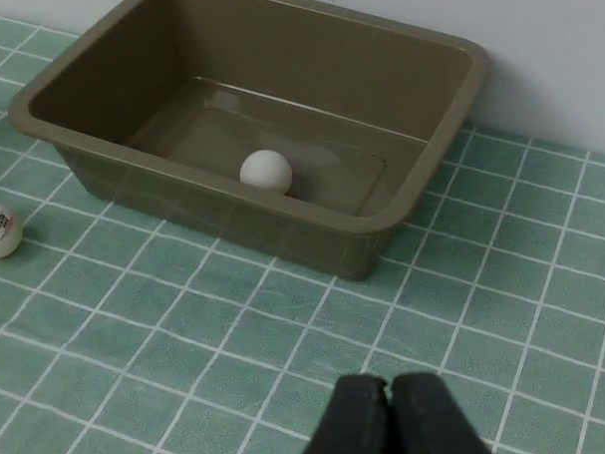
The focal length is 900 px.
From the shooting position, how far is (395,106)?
2.463ft

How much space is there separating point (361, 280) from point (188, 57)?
0.954 ft

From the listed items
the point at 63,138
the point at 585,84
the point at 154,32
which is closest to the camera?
the point at 63,138

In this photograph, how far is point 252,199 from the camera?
592 millimetres

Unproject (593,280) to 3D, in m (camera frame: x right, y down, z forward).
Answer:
(0.209, 0.039, 0.638)

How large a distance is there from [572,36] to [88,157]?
372 mm

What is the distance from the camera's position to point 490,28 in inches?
27.44

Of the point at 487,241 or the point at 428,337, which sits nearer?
the point at 428,337

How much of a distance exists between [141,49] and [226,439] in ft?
1.162

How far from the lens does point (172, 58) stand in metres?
0.806

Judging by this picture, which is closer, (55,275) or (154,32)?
(55,275)

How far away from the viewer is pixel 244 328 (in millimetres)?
628

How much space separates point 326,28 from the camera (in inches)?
28.78

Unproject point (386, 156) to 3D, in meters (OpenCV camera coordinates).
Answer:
(0.070, -0.059, 0.746)

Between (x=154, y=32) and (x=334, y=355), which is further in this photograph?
(x=154, y=32)

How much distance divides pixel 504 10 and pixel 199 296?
31.4 centimetres

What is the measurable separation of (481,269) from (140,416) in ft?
0.848

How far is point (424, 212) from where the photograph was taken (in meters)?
0.697

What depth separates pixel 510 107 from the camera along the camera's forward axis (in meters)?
0.742

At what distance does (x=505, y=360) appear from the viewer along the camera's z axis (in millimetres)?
595

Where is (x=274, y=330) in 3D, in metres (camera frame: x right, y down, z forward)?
(-0.019, 0.071, 0.625)

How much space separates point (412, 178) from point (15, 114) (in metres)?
0.291

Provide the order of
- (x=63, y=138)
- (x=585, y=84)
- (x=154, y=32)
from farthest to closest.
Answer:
(x=154, y=32) > (x=585, y=84) > (x=63, y=138)
